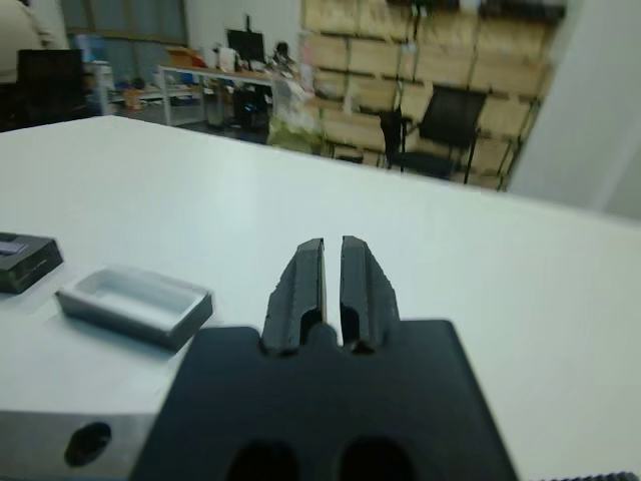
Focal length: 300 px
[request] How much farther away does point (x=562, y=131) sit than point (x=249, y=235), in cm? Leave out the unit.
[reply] 155
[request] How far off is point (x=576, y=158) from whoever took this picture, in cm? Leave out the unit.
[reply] 178
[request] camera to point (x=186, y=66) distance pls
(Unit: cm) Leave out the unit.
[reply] 340
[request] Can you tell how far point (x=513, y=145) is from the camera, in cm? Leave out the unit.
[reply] 242
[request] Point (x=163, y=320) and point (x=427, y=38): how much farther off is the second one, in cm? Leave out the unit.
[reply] 228
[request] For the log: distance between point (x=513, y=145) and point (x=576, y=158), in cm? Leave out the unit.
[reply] 72
